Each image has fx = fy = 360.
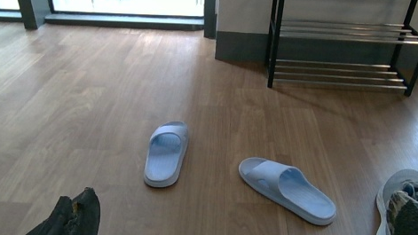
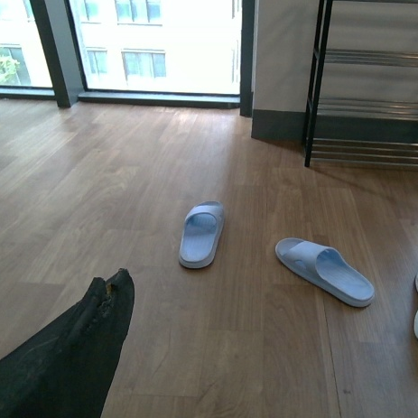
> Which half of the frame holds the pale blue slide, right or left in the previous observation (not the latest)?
right
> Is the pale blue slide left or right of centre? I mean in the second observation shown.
right
